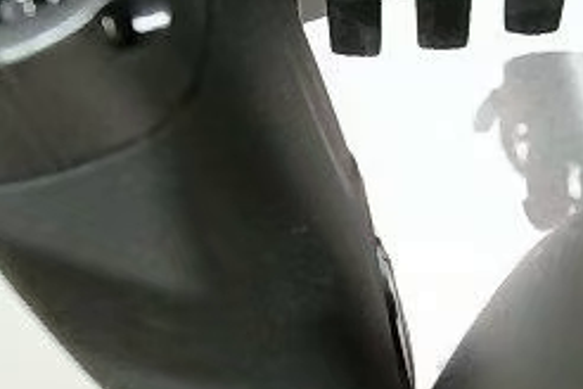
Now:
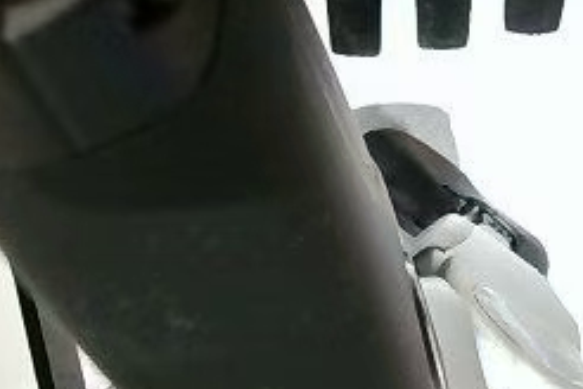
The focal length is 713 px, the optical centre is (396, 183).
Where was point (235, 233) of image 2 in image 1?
on the gripper
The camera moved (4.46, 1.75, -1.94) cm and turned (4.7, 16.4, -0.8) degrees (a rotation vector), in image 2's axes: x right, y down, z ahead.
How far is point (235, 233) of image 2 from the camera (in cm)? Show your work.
In image 1: it moves with the camera, so can't triangulate
Depth ≈ 6.3 cm
